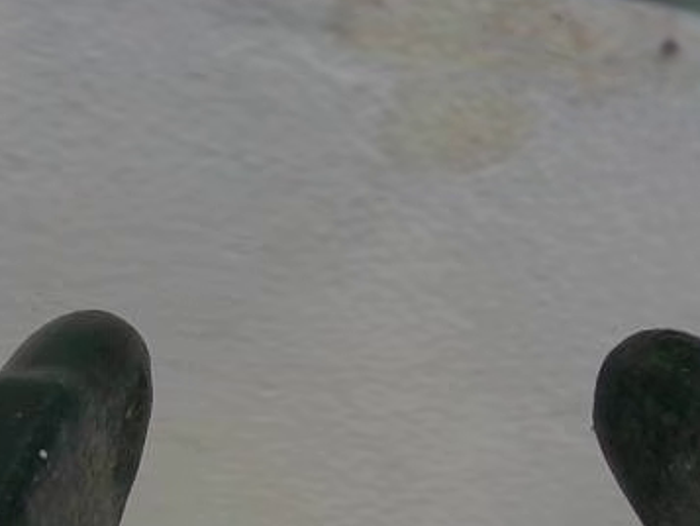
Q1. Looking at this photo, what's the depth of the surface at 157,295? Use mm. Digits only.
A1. 194

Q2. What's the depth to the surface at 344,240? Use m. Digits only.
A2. 0.195

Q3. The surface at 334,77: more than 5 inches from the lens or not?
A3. Yes.

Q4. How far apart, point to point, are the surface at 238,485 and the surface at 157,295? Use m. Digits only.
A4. 0.071

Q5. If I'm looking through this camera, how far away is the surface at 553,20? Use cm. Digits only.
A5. 17.5

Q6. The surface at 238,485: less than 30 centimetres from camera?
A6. Yes.

